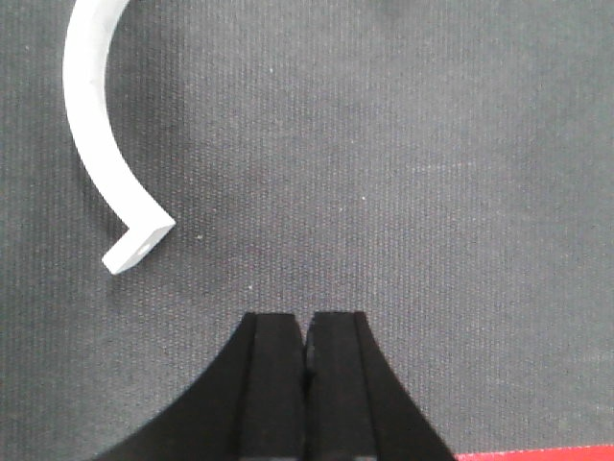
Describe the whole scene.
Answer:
A dark gripper reaches in from the bottom of the view over a dark grey fabric-like surface. A curved white piece with a squared-off end lies at the upper left, running out of the frame at the top. A strip of red runs along the bottom edge at the right.
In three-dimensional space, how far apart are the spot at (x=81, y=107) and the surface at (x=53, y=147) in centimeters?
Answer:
2.0 cm.
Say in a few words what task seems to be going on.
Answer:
Possibly picking up a curved white part.
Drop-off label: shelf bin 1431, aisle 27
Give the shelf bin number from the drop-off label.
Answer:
The shelf bin number is 1431.
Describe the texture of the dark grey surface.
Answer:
It has a fine, ribbed weave scattered with small pale specks.
